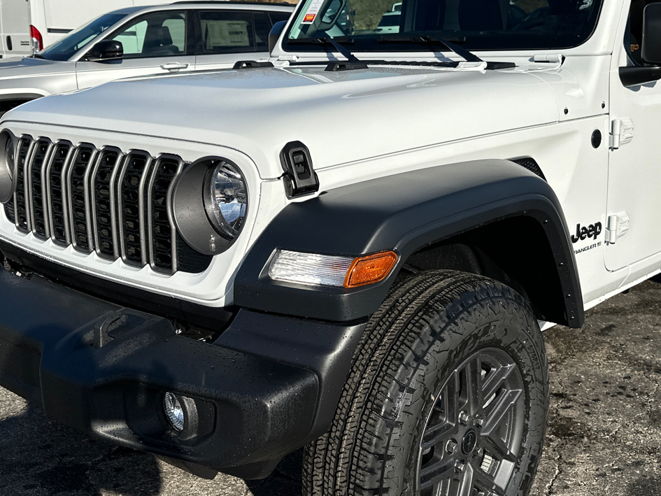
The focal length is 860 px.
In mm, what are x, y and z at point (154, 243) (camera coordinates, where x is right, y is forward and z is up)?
(-463, 2297, 14)

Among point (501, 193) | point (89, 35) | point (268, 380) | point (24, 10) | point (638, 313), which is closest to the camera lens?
point (268, 380)

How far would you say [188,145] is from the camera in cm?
222

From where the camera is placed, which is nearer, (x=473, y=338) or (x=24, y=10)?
(x=473, y=338)

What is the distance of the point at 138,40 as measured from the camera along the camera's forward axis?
861cm

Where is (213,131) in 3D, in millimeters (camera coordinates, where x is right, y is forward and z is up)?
(-297, 2197, 297)

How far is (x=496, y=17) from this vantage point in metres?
3.30

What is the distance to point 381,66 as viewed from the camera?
3.31 metres

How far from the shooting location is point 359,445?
6.75 feet

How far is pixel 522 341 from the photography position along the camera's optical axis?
2439 mm

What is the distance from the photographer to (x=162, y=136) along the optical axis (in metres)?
2.29

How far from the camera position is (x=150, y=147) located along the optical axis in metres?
2.31

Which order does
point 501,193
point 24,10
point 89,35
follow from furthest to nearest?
point 24,10 > point 89,35 > point 501,193

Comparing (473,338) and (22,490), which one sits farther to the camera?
(22,490)

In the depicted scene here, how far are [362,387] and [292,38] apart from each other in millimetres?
2294

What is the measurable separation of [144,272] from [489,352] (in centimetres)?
97

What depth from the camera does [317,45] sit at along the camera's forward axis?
3.74 metres

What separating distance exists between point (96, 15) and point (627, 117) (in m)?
9.76

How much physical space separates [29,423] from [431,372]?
201 cm

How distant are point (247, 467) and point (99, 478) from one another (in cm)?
120

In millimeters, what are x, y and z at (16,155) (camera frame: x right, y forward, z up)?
(-1013, 2817, 299)

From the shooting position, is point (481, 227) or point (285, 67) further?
point (285, 67)

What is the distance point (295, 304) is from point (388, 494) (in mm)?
517
